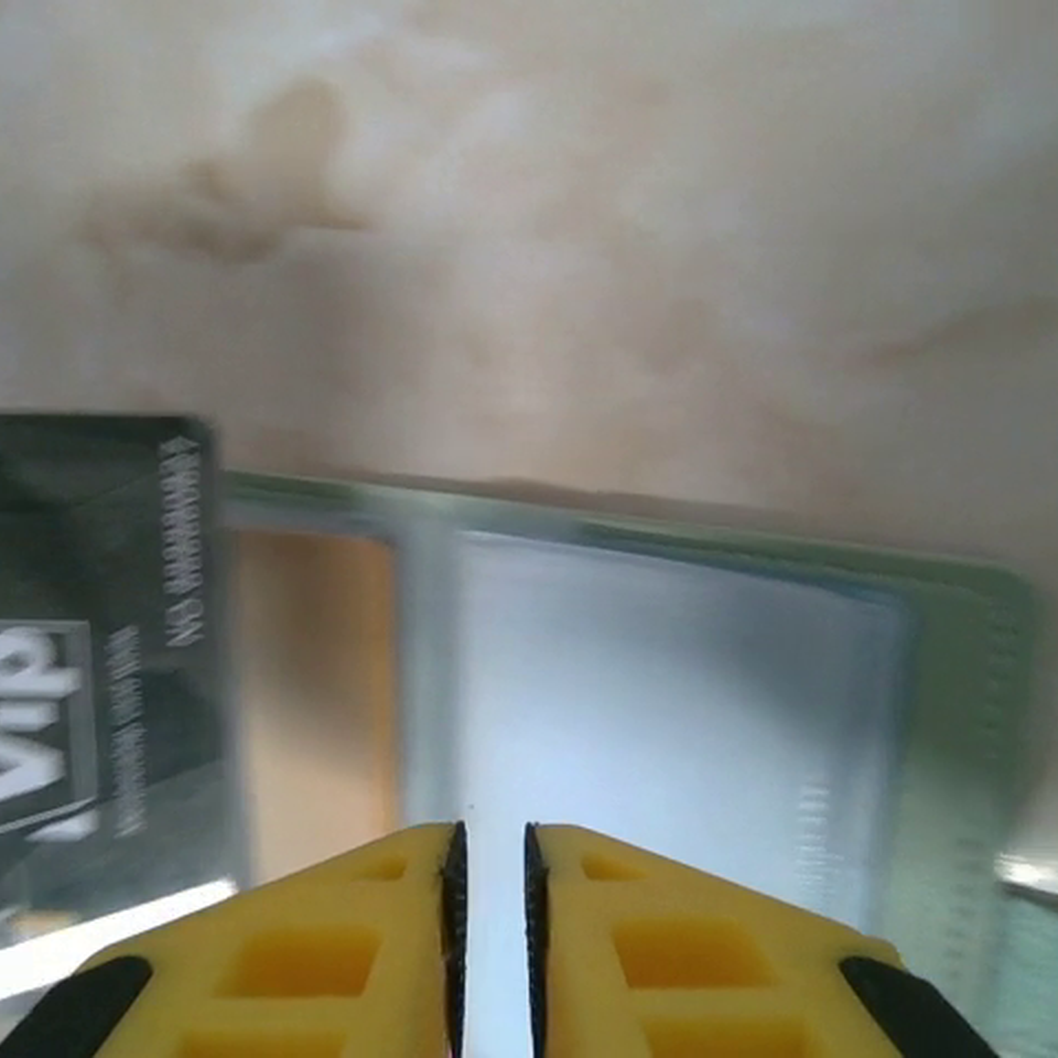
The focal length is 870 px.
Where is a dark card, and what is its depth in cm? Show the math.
Pixel: (23, 583)
Edge pixels: (9, 415), (56, 927)
Size in pixels = √((56 − 9)² + (927 − 415)²) = 514 px
Real size ≈ 7.2 cm
Distance = focal length × real size ÷ size in pixels = 870 × 7.2 ÷ 514 = 12.2 cm
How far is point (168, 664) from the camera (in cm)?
11.9
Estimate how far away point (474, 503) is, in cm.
14.0
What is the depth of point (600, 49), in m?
0.12
